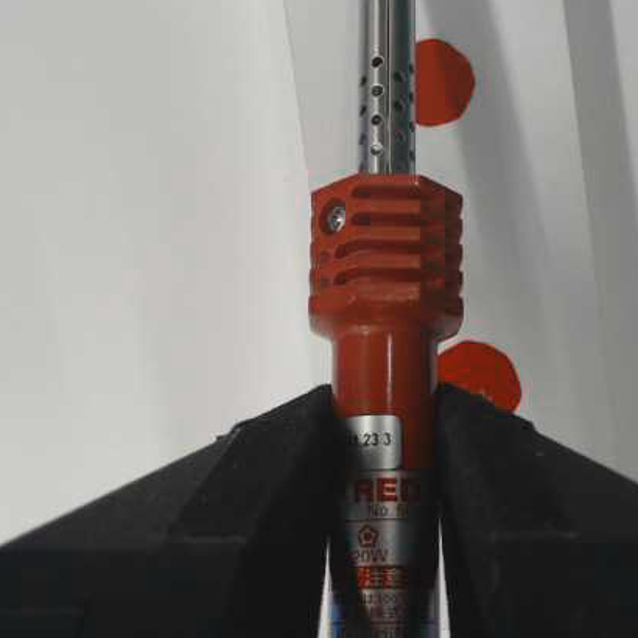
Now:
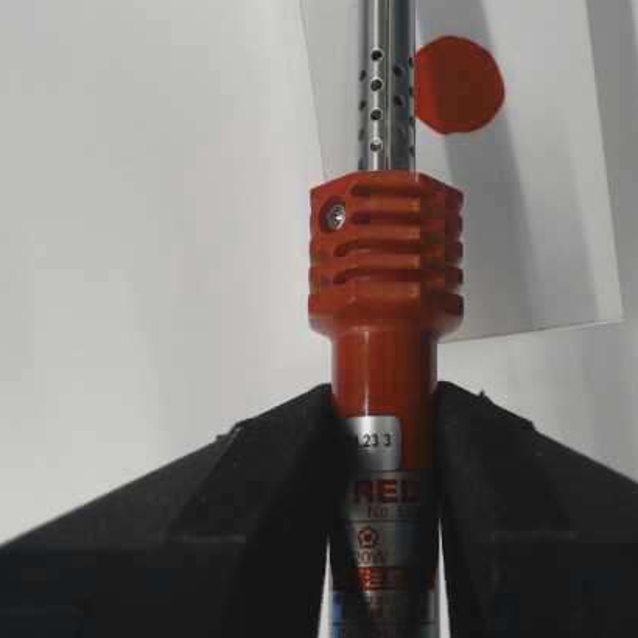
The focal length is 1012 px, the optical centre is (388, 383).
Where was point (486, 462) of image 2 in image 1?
on the gripper
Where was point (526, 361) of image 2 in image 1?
hidden
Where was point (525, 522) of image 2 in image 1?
on the gripper
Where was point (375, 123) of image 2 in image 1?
moved
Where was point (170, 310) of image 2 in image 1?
hidden
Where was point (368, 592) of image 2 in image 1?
moved
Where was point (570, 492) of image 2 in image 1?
on the gripper
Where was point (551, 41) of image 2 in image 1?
[570, 348]
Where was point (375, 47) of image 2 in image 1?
moved
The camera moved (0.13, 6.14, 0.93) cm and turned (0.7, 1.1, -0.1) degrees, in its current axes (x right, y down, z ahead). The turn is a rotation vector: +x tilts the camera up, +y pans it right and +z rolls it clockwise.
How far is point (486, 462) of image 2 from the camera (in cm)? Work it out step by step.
Same point in image 1: it moves with the camera, so can't triangulate
Estimated depth ≈ 10.9 cm
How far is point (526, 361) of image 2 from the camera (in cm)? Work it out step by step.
Same point in image 1: hidden, so can't triangulate
Estimated depth ≈ 21.4 cm
